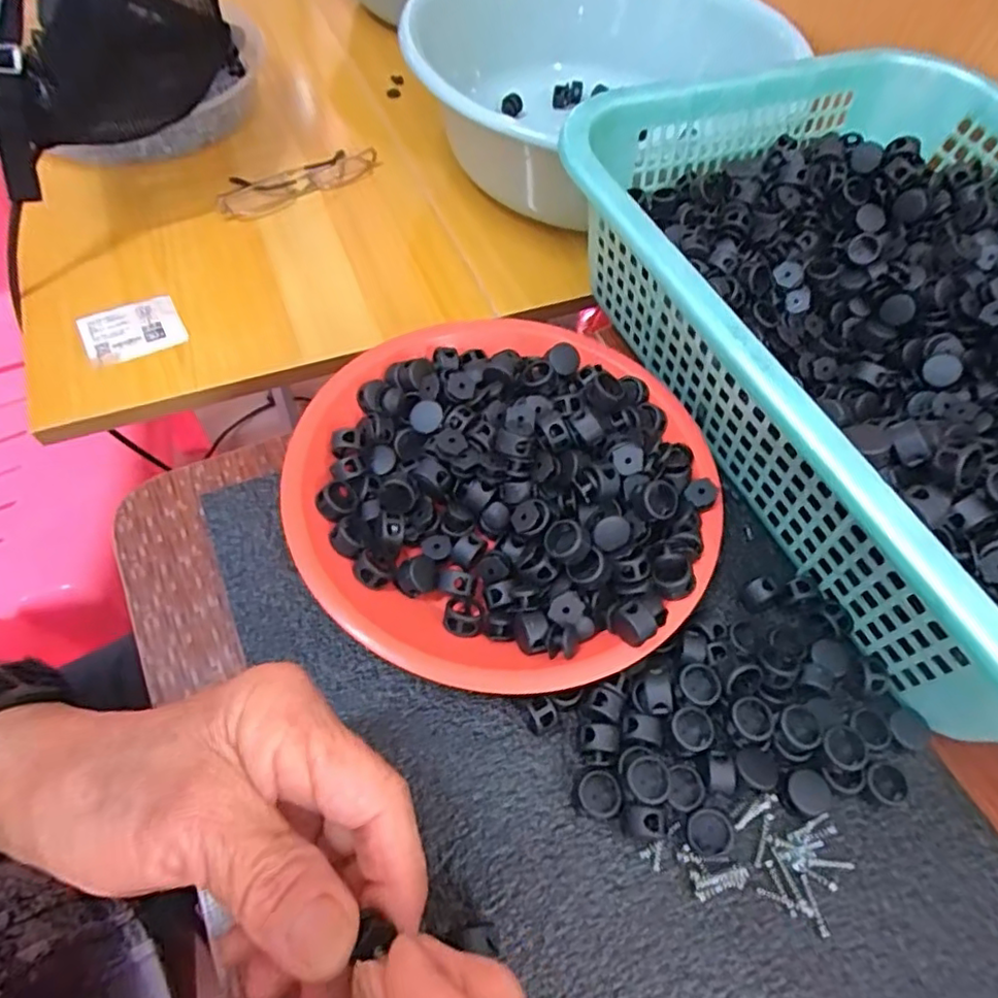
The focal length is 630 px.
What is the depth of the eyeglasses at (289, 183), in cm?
51.1
